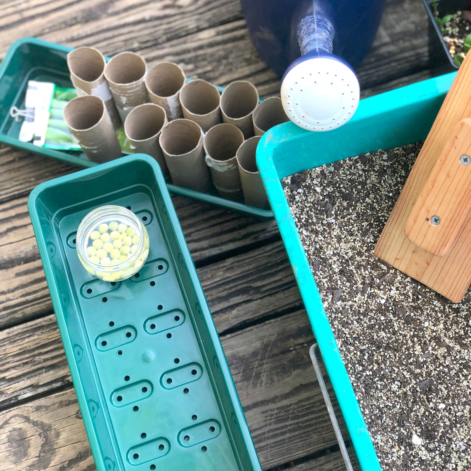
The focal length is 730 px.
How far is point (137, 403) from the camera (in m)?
0.707
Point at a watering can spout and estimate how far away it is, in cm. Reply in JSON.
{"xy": [318, 80], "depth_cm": 62.2}
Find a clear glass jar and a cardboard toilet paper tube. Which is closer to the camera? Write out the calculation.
Clear glass jar: at (112, 243), depth: about 74.7 cm
Cardboard toilet paper tube: at (92, 79), depth: about 84.3 cm
Compare the depths: 74.7 < 84.3
Answer: clear glass jar
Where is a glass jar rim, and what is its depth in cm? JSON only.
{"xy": [94, 221], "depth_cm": 74.1}
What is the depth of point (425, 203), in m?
0.647
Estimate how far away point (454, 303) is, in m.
0.708
